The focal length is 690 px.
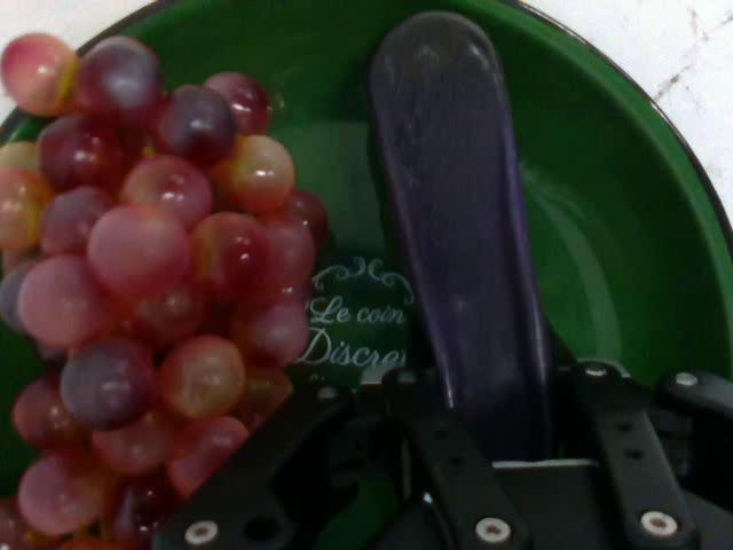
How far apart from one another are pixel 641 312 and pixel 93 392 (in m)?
0.145

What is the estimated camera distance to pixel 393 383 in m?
0.150

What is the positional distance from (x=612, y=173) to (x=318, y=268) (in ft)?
0.289

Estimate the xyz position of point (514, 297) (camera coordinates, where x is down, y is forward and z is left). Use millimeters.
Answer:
(6, 167, -36)

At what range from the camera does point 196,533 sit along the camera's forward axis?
0.349ft

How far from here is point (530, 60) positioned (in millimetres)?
194

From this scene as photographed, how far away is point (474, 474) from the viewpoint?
110 millimetres

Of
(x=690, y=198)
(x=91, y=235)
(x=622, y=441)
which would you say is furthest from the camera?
(x=690, y=198)

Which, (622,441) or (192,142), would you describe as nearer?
(622,441)

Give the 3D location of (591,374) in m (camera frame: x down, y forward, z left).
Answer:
(0.022, 0.151, -0.049)

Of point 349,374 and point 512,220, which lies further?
point 349,374

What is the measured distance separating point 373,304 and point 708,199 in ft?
0.307

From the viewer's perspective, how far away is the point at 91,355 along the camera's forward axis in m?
0.151

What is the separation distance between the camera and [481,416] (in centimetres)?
16.4

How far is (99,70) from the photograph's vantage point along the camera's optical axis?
166 millimetres

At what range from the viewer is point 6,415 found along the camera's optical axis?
192 millimetres

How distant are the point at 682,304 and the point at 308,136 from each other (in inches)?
4.58

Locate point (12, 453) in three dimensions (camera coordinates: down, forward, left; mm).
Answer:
(49, 191, 97)

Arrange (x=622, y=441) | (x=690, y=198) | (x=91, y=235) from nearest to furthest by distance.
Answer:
(x=622, y=441), (x=91, y=235), (x=690, y=198)

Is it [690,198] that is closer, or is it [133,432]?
[133,432]

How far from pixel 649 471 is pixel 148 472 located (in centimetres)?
11.0

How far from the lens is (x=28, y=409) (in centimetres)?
16.5

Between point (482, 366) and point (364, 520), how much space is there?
63mm
